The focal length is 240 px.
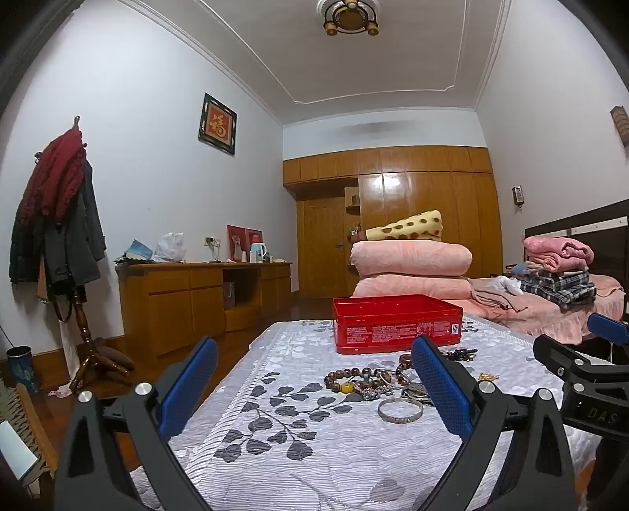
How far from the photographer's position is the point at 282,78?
2.67 m

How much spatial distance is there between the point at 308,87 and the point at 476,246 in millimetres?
3514

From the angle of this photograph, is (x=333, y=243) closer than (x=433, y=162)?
No

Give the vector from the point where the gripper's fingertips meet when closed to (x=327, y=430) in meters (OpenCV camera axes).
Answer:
(0.012, 0.118, 0.059)

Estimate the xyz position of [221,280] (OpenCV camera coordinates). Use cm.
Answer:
(-78.6, 10.1, 193.2)

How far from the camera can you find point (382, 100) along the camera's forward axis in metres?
3.22

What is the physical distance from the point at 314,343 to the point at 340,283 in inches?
146.96

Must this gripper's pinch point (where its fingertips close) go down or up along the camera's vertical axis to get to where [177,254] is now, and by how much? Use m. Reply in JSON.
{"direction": "up", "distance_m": 0.132}

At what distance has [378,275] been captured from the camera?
48.21 inches

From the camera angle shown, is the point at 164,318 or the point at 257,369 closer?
the point at 257,369

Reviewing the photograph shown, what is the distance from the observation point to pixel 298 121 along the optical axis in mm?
3953

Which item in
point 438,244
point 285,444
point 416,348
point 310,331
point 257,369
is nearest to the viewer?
point 416,348

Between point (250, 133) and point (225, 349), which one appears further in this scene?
point (250, 133)

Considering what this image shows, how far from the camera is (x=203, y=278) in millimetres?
1736

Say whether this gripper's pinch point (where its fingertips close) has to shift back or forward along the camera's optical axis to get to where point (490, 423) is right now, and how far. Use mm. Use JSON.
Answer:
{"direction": "back", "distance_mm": 87}

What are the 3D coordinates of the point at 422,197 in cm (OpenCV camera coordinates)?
(163.7, -107.5, 330.0)

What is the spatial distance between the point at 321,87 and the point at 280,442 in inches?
159.27

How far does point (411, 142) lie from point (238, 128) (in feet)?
8.87

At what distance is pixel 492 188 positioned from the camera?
9.549ft

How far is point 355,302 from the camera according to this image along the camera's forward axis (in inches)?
24.26

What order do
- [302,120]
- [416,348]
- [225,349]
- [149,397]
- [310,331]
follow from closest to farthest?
1. [149,397]
2. [416,348]
3. [310,331]
4. [225,349]
5. [302,120]

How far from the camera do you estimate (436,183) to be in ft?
10.56

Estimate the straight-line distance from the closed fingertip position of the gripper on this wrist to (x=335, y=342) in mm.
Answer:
344

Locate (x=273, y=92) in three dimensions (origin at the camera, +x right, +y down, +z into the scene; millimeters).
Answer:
(-647, -2732, 3010)

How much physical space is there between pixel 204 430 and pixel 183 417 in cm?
16.0

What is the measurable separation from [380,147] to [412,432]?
13.315ft

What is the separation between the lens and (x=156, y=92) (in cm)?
145.5
